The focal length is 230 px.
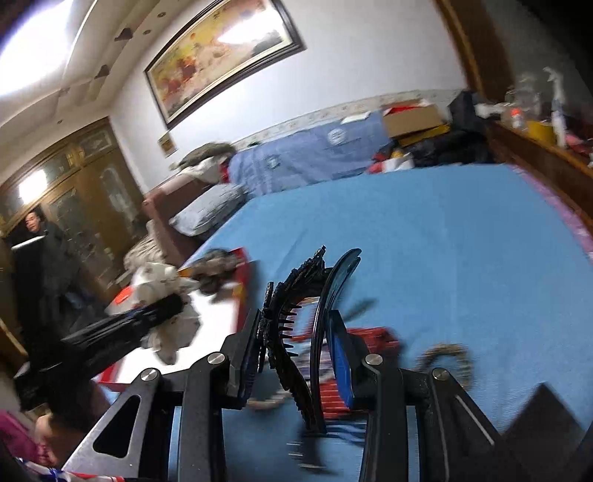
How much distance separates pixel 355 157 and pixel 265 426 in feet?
5.015

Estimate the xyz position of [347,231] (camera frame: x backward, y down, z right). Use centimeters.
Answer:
(-39.4, -4.3, 9.7)

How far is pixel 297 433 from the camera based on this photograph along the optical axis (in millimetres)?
158

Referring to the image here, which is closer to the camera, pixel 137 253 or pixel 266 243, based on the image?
pixel 266 243

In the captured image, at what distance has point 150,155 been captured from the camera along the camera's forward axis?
259.2 cm

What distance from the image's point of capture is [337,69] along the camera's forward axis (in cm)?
126.5

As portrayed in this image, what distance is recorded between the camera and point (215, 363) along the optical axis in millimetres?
71

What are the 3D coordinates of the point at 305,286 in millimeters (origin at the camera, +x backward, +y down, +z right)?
(-118, 16, 7)

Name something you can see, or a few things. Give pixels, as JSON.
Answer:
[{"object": "glittery hoop", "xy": [449, 356]}]

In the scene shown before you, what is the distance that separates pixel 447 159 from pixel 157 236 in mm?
2165

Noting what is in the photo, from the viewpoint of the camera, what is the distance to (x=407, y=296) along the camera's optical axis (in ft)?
0.783

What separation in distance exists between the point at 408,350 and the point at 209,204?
5.705 feet

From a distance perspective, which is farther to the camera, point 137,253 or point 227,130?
point 137,253

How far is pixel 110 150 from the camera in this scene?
2481 millimetres

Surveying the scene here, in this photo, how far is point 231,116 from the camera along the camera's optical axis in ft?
6.081

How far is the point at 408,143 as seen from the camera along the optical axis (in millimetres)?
1004

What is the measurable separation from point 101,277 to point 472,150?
13.990 ft

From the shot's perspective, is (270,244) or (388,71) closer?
(270,244)
